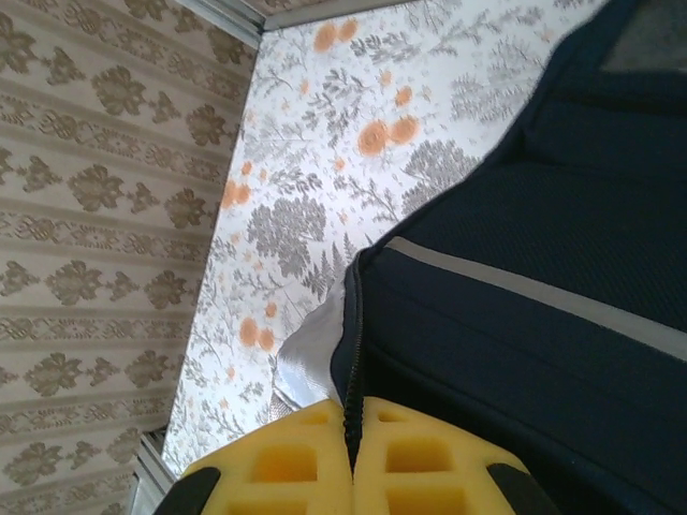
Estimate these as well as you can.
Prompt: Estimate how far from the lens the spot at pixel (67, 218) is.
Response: About 57.9 cm.

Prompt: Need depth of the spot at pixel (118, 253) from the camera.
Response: About 63.9 cm.

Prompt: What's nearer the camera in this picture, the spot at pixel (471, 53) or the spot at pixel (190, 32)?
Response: The spot at pixel (471, 53).

